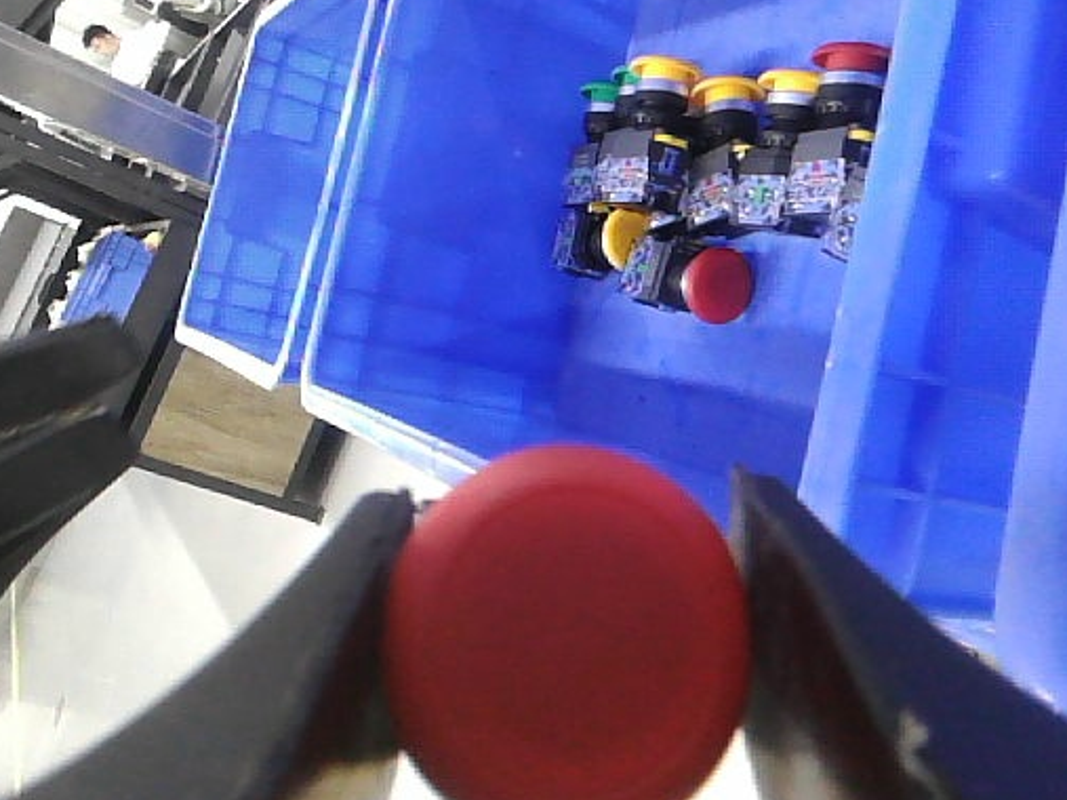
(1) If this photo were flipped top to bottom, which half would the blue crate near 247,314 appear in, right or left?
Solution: Left
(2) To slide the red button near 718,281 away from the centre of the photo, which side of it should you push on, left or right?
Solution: Left
